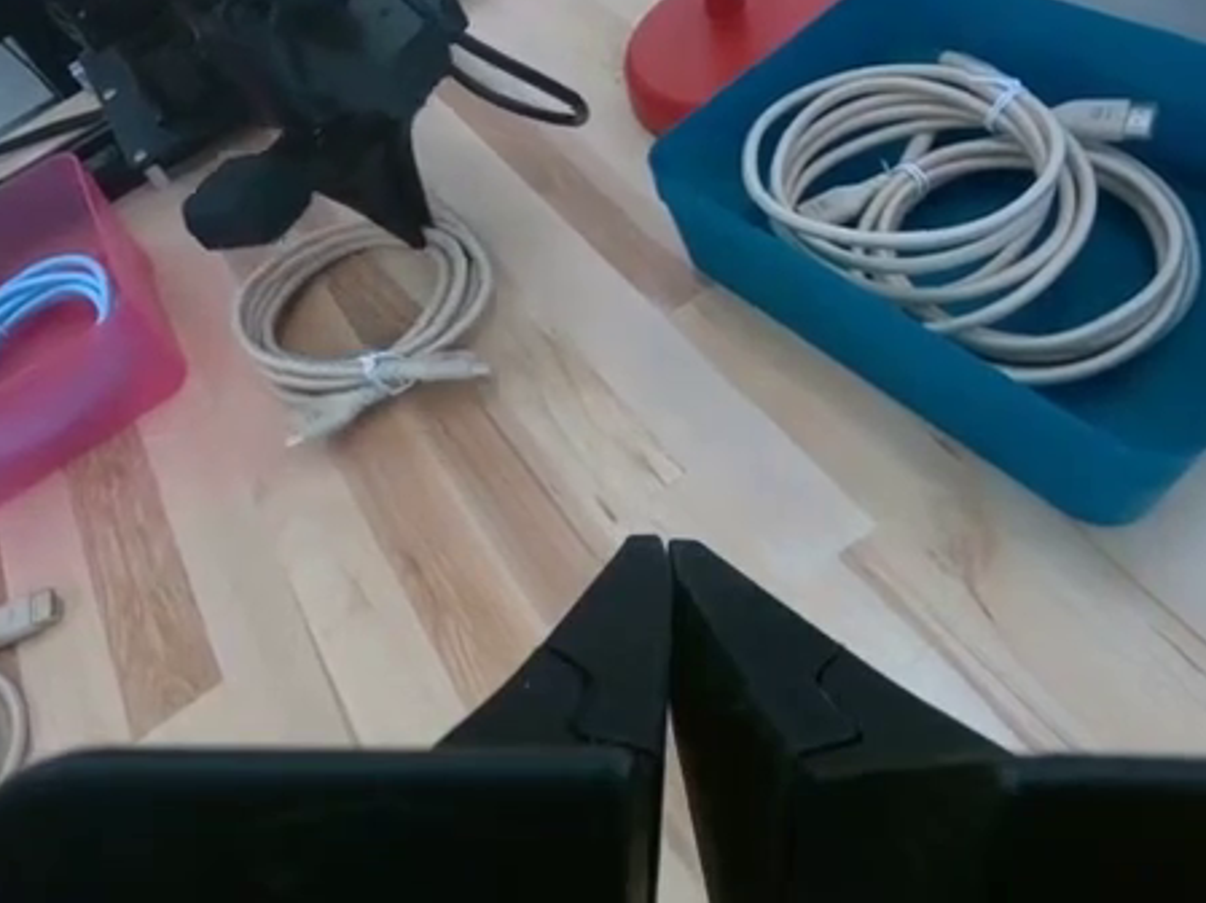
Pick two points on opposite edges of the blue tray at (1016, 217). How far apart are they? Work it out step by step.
True span ≈ 19.5 cm
Edges: (897, 397), (1143, 28)
Apparent span = √((1143 − 897)² + (397 − 28)²) = 443 px
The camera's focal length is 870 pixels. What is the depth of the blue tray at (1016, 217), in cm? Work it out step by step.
Depth = focal length × true span / apparent span = 870 × 19.5 / 443 = 38.3 cm
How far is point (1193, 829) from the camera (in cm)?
3.5
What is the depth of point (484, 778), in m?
0.035
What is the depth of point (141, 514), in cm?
45.2
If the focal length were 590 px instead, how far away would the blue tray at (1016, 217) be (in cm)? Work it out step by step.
Depth = focal length × true span / apparent span = 590 × 19.5 / 443 = 26.0 cm
